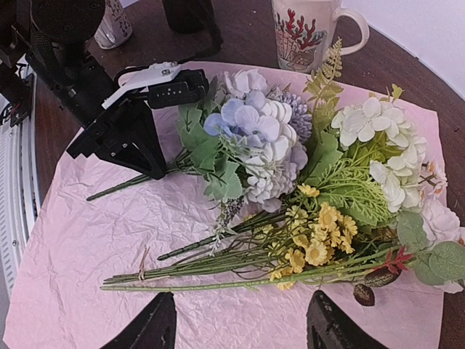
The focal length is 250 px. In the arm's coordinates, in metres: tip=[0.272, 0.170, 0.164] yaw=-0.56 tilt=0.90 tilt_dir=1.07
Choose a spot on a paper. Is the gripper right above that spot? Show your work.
Paper: pixel (83, 243)
Spot straight below the gripper: (252, 297)
Error right in the picture ≈ -0.214 m
Error up in the picture ≈ 0.053 m
Picture right, in the arm's axes = (cos(yaw), sin(yaw)) = (cos(-0.56), sin(-0.56)) = (0.847, -0.531)
Picture up, in the arm's axes = (-sin(yaw), cos(yaw)) = (0.531, 0.847)
Move = error right × picture right + error up × picture up = -0.214 × (0.847, -0.531) + 0.053 × (0.531, 0.847) = (-0.153, 0.159) m
New position = tip + move = (0.272, 0.170) + (-0.153, 0.159) = (0.119, 0.329) m
Distance to move = √((-0.153)² + 0.159²) = 0.221 m
Lined up (within 0.02 m)? 0.221 ≥ 0.02, so no
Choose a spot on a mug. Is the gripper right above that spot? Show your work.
Mug: pixel (306, 23)
Spot straight below the gripper: (252, 297)
Error right in the picture ≈ 0.083 m
Error up in the picture ≈ 0.280 m
Picture right, in the arm's axes = (cos(yaw), sin(yaw)) = (cos(-0.56), sin(-0.56)) = (0.847, -0.531)
Picture up, in the arm's axes = (-sin(yaw), cos(yaw)) = (0.531, 0.847)
Move = error right × picture right + error up × picture up = 0.083 × (0.847, -0.531) + 0.280 × (0.531, 0.847) = (0.219, 0.193) m
New position = tip + move = (0.272, 0.170) + (0.219, 0.193) = (0.491, 0.363) m
Distance to move = √(0.219² + 0.193²) = 0.292 m
Lined up (within 0.02 m)? 0.292 ≥ 0.02, so no
